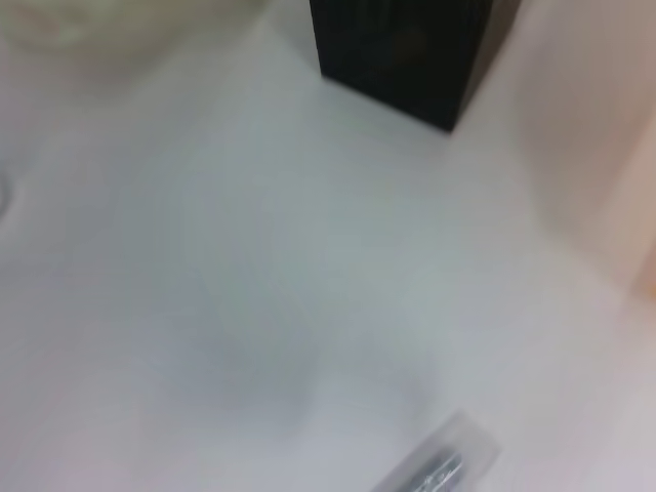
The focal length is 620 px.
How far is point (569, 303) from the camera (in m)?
0.274
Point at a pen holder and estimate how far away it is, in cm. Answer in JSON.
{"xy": [400, 52], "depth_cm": 25.0}
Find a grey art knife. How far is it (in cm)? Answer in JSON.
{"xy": [431, 475], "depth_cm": 25.8}
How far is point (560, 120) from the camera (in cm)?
29.4
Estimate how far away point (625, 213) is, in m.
0.281
